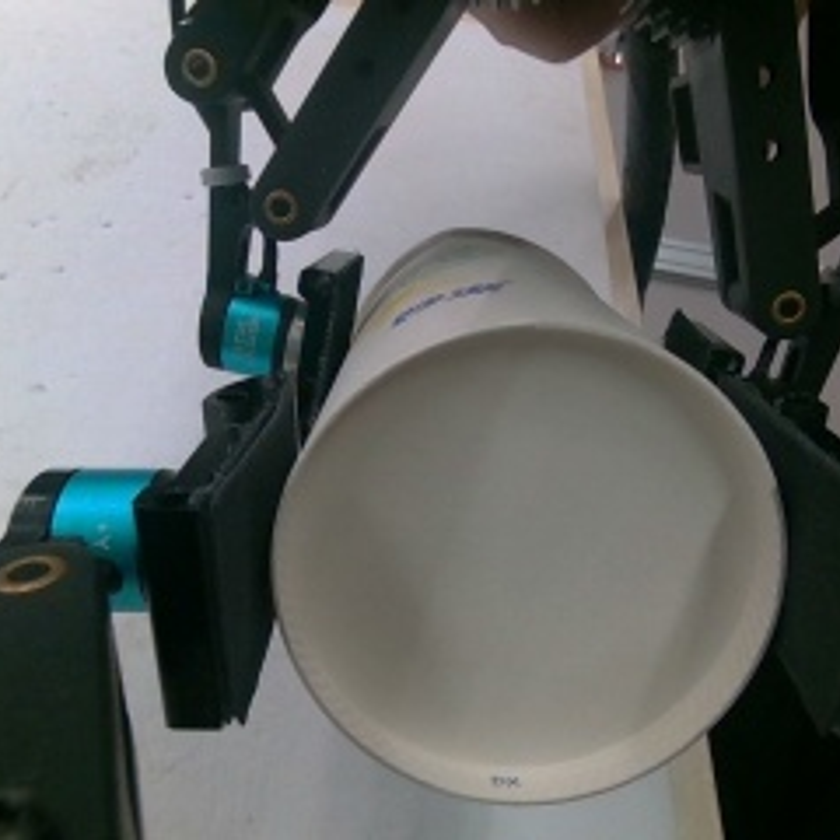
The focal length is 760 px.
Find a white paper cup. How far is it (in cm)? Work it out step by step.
Location: (526, 540)
Edge pixels: (432, 781), (630, 325)
Span in pixels = √((630 - 432)² + (781 - 325)²) = 497 px
Physical span ≈ 5.3 cm
Depth = focal length · physical span / span in pixels = 760 · 5.3 / 497 = 8.1 cm
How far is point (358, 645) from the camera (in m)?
0.08
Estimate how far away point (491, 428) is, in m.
0.08
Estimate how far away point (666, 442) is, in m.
0.08
